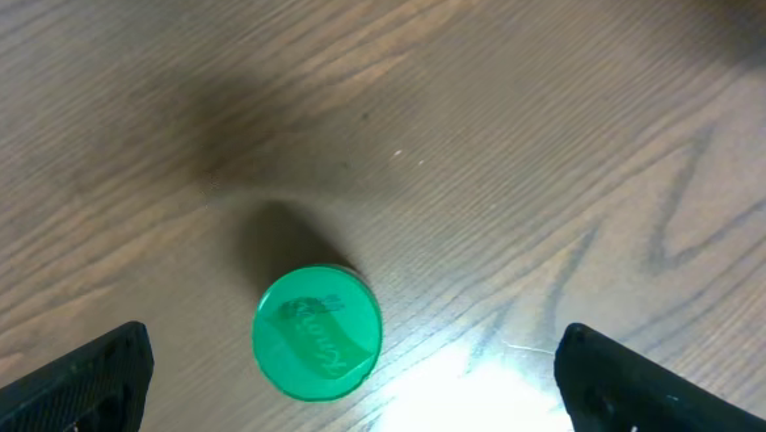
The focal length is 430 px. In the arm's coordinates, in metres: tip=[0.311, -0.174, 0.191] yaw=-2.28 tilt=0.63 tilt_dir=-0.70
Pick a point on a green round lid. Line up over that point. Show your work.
Green round lid: pixel (318, 314)
Where the gripper would land: (348, 305)
Gap right in the image ≈ -0.015 m
Gap up in the image ≈ -0.004 m
Image right, in the arm's axes = (cos(yaw), sin(yaw)) = (cos(-2.28), sin(-2.28)) = (-0.651, -0.759)
Image up, in the arm's axes = (-sin(yaw), cos(yaw)) = (0.759, -0.651)
Move = gap right × image right + gap up × image up = -0.015 × (-0.651, -0.759) + (-0.004) × (0.759, -0.651) = (0.007, 0.014) m
Target = tip + move = (0.311, -0.174) + (0.007, 0.014) = (0.318, -0.160) m
Length of the move = √(0.007² + 0.014²) = 0.016 m
Lined up before the move (within 0.02 m)? 0.016 < 0.02, so yes
